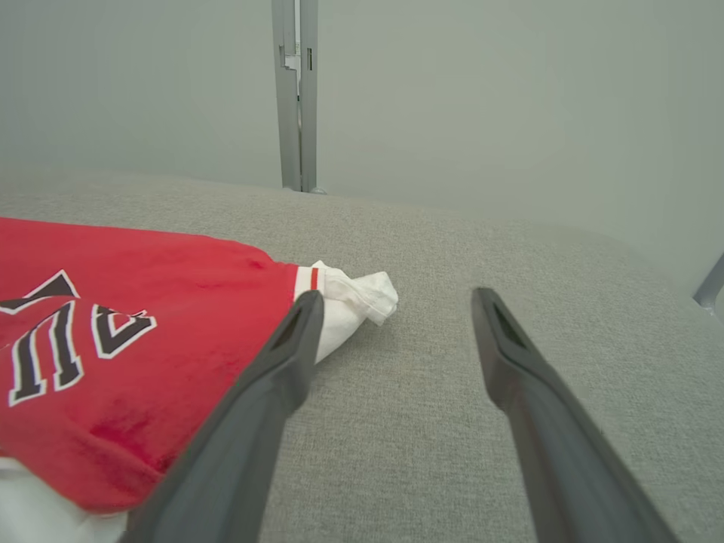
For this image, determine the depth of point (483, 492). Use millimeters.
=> 183mm
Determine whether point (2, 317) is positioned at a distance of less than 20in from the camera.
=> Yes
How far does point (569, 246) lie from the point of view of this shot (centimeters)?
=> 41.1cm
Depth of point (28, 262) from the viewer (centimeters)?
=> 26.4cm
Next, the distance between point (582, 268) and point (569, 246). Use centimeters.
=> 4.8cm
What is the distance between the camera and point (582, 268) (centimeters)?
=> 37.1cm
